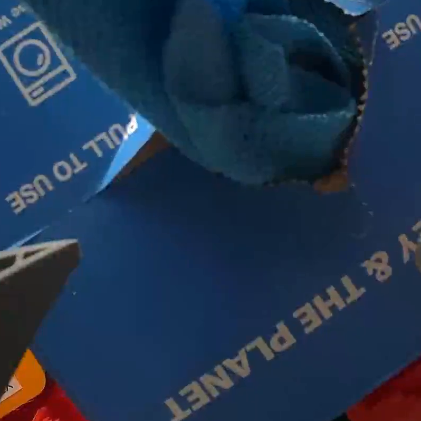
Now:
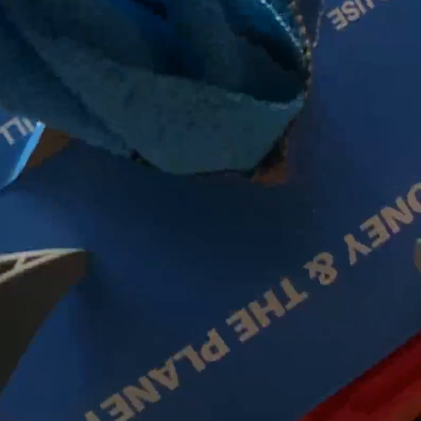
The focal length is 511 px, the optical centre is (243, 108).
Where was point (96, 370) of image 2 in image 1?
[177, 359]
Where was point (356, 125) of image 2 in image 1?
[408, 136]
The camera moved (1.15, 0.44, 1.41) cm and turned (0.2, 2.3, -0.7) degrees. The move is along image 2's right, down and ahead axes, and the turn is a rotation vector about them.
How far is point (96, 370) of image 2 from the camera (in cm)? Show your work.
Same point in image 1: (177, 359)
Lens distortion: too large to triangulate
Depth by eye ≈ 11.8 cm
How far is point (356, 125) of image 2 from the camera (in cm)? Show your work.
Same point in image 1: (408, 136)
Lens distortion: small
Without the rotation = (408, 136) rotated by (-0.2, -2.3, 0.7) degrees = (385, 139)
Parallax in x = 385 - 356 = 29 px
Pixels from centre = 385 - 243 = 142 px
Depth = (focal length × move right - pixels from centre × move ahead) / parallax = (511 × 1.15 - 142 × 1.41) / 29 = (587.65 - 200.22) / 29 = 387.43 / 29 = 13.4 cm
